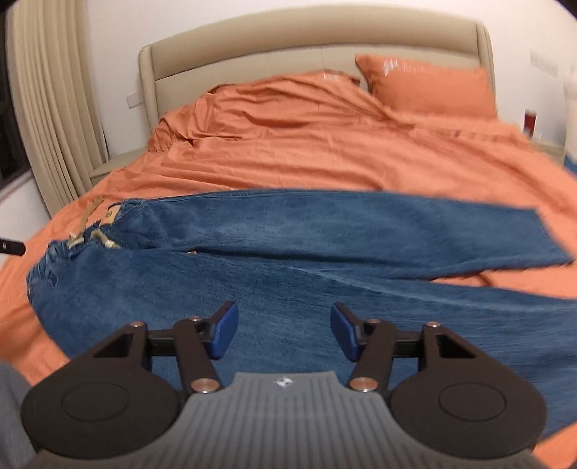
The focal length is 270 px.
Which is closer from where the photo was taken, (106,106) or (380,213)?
(380,213)

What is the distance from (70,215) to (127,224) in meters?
0.356

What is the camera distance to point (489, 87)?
827 mm

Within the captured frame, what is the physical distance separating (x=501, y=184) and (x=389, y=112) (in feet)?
1.734

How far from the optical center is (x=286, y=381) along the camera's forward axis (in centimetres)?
5.7

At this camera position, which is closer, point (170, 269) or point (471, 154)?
point (170, 269)

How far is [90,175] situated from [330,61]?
1.474m

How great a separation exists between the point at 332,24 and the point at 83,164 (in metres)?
1.533

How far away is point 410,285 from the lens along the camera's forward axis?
0.916 feet

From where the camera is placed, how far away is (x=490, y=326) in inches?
8.24

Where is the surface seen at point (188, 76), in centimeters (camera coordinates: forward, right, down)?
(113.5, -51.4, -86.9)

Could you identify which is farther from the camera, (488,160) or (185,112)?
(185,112)

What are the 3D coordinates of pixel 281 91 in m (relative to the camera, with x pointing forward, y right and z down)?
(0.885, -0.019, -0.565)

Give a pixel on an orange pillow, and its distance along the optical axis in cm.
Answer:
(426, 87), 85.7 cm

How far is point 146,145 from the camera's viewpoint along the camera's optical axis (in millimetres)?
1482

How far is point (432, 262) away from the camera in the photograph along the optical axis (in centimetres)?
31.1

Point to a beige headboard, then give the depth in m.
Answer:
(307, 47), 1.031 m

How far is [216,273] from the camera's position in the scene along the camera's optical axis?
324 millimetres

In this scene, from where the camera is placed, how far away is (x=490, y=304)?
23.1cm
